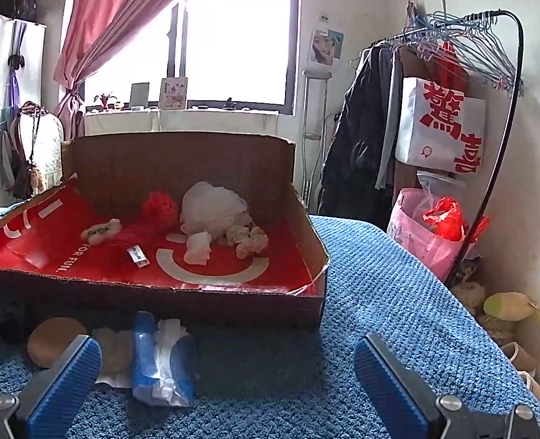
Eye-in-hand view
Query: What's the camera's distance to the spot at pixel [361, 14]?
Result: 1.677 m.
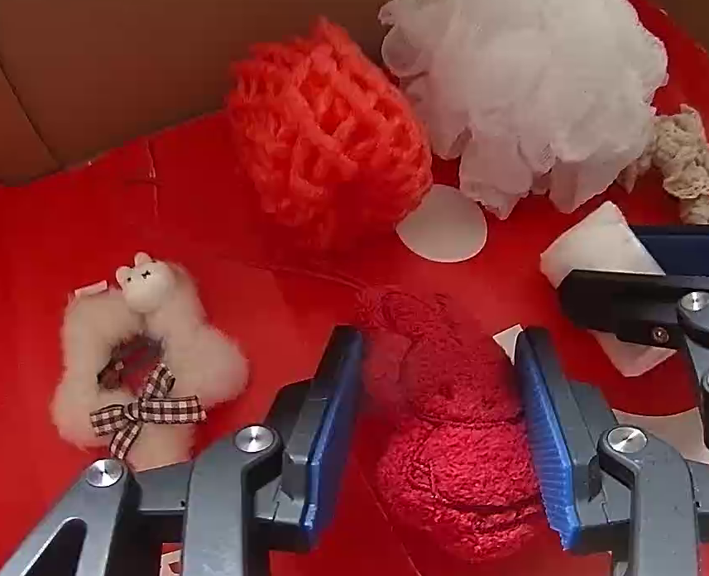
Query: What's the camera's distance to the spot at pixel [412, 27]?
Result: 0.138 m.
